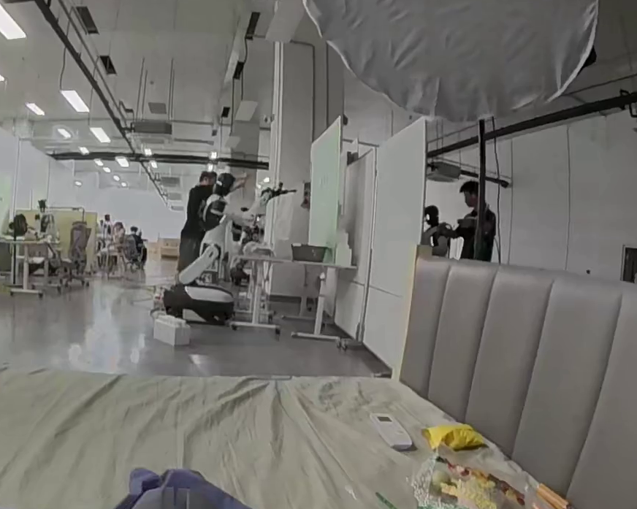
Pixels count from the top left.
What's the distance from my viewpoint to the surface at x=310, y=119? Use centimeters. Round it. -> 626 centimeters
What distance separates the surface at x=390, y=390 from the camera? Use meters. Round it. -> 1.05 meters
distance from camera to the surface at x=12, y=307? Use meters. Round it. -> 3.70 meters
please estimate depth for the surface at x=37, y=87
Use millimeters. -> 6133 millimeters
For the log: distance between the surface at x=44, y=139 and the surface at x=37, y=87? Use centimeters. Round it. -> 103 centimeters
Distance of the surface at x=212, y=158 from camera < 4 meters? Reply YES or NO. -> NO
